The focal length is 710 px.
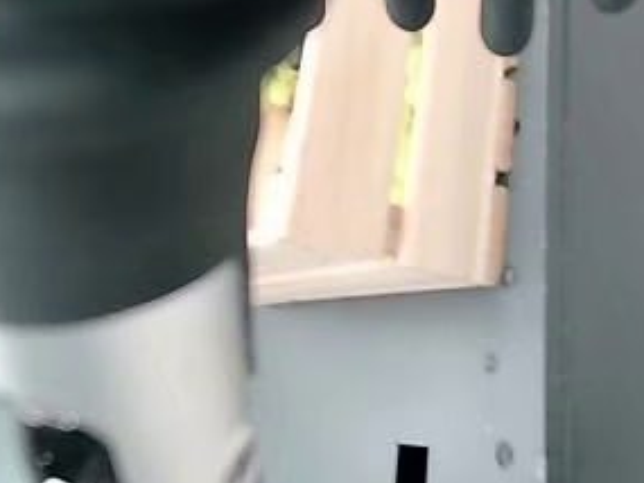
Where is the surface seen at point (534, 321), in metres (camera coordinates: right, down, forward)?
(0.111, 0.042, 0.364)

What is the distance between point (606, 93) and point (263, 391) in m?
0.36

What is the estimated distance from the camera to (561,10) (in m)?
0.42

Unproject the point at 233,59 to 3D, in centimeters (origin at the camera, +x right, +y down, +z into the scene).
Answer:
(-0.9, -1.8, 7.1)

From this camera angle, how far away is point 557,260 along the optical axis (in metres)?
0.37

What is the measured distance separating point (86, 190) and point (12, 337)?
0.080ft

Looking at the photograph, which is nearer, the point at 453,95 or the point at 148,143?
the point at 148,143

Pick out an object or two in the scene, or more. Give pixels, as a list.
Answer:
- wooden crate (371, 145)

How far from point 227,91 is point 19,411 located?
5.4 centimetres

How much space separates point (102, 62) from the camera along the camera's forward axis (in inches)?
2.55

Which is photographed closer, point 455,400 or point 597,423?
point 597,423

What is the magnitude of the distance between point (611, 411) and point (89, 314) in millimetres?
341

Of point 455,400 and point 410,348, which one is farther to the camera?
point 410,348

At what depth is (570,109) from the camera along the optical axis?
1.325 ft

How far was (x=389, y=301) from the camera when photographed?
477 millimetres

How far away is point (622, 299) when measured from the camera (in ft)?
1.28

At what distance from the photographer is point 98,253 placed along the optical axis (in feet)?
0.26

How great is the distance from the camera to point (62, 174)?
0.07 meters
